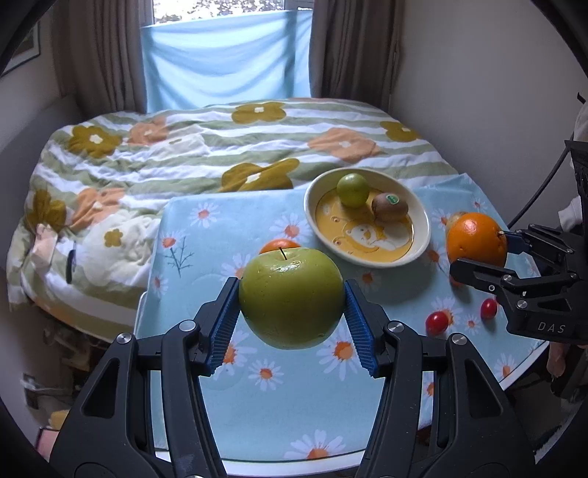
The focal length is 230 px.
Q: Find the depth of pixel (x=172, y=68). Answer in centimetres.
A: 103.7 cm.
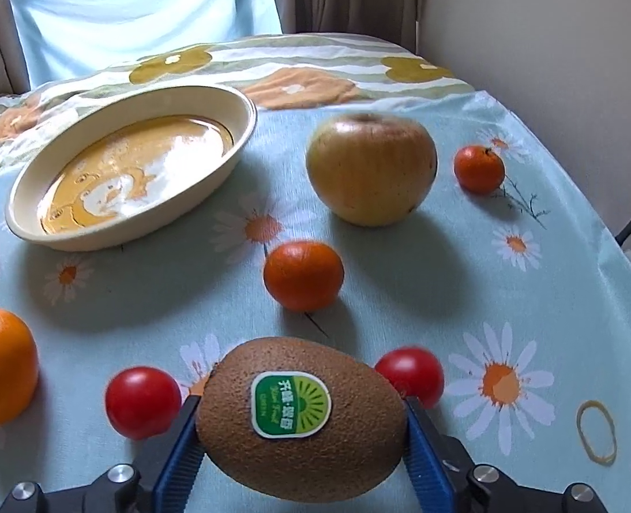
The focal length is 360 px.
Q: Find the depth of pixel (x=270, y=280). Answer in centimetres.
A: 15.5 cm.
